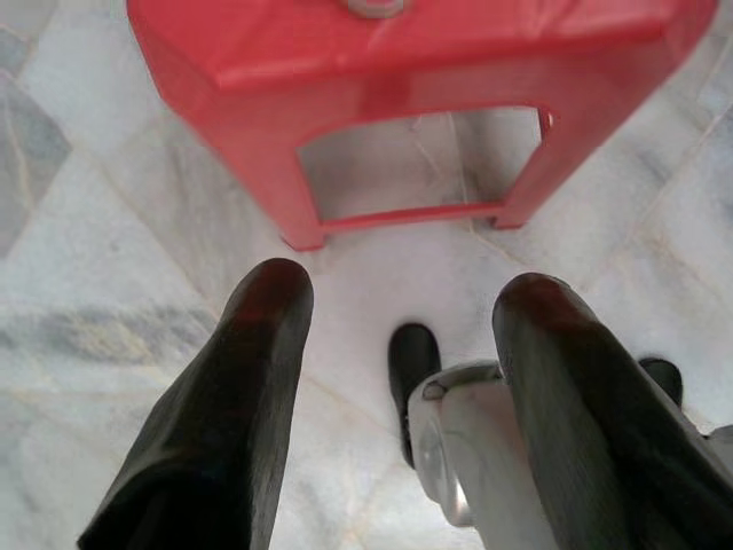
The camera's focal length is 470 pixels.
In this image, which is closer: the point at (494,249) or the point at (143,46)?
the point at (143,46)
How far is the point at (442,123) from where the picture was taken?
63cm
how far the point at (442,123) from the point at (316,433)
46cm
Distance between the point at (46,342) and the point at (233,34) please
65cm
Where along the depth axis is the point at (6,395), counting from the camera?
67cm
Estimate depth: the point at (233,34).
20cm
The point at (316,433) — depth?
64cm
